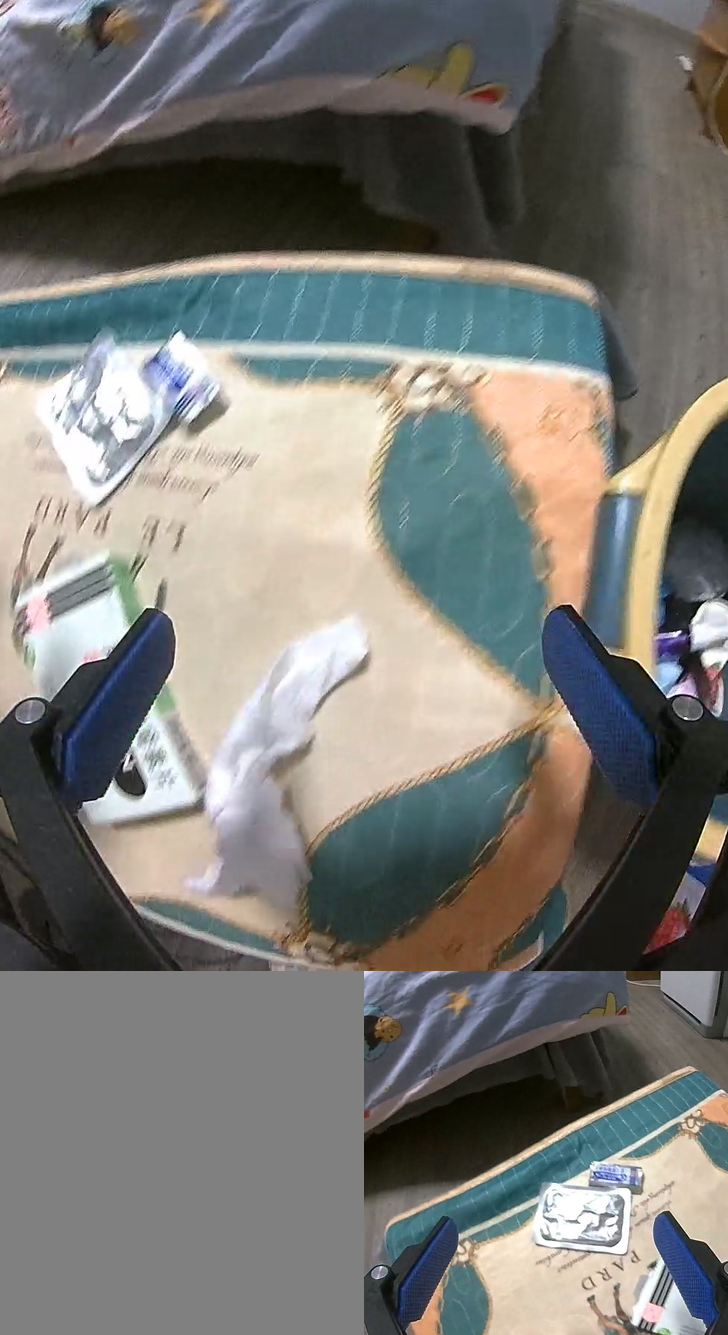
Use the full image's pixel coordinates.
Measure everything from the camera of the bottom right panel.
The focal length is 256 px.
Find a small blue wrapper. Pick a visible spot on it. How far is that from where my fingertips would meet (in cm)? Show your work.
Where the fingertips would meet: at (556, 1214), depth ≈ 13.1 cm
Small blue wrapper: at (616, 1175), depth ≈ 26.8 cm
Forward = object depth − fingertip depth = 26.8 − 13.1 = 13.7 cm
Right of the fingertips ≈ 6.4 cm
Down from the fingertips ≈ -0.5 cm
Straight-line distance = √(forward² + right² + down²) = √(13.7² + 6.4² + (-0.5)²) = 15.1 cm
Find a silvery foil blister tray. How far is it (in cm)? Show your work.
Pixel: (584, 1224)
Edge pixels: (535, 1215), (630, 1222)
Size in the image = √((630 − 535)² + (1222 − 1215)²) = 95 px
Actual size ≈ 9.9 cm
Distance = focal length × actual size / size in the image = 256 × 9.9 / 95 = 26.7 cm
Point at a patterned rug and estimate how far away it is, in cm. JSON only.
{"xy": [515, 1309], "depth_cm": 21.3}
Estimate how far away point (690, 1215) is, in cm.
23.8
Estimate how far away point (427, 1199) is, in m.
0.567
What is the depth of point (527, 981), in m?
0.317
